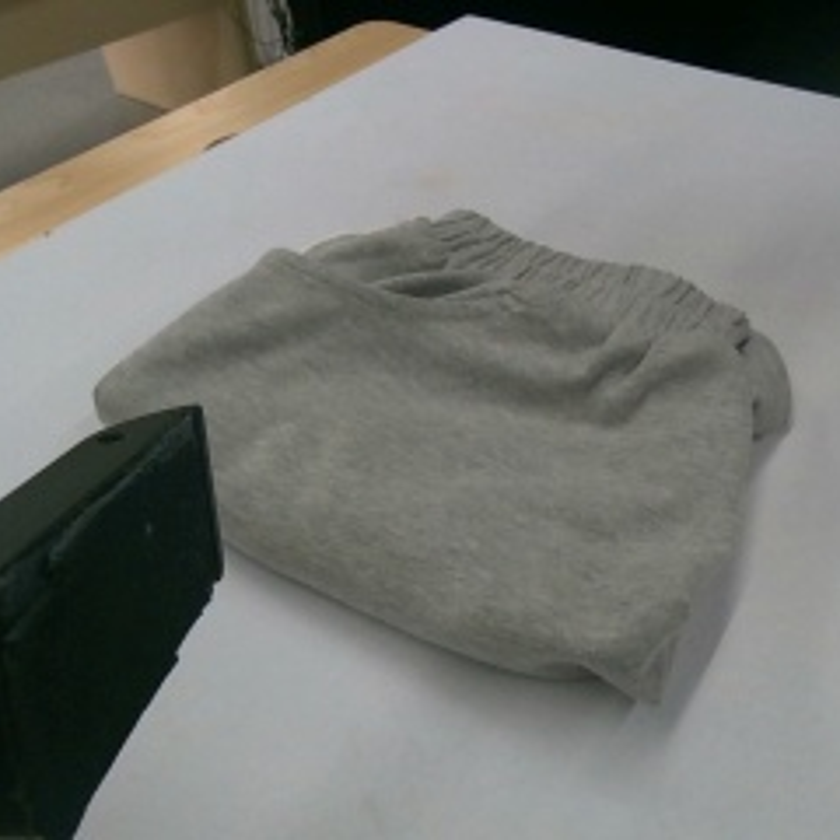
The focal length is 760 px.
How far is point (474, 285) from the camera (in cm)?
30.2
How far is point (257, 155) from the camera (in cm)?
45.6
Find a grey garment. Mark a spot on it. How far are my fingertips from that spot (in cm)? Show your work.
Where the fingertips would meet: at (578, 433), depth ≈ 11.2 cm
Grey garment: at (491, 404), depth ≈ 28.5 cm
Forward = object depth − fingertip depth = 28.5 − 11.2 = 17.3 cm
Right of the fingertips ≈ -1.7 cm
Down from the fingertips ≈ -0.8 cm
Total distance = √(forward² + right² + down²) = √(17.3² + (-1.7)² + (-0.8)²) = 17.4 cm
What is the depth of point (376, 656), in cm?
23.3
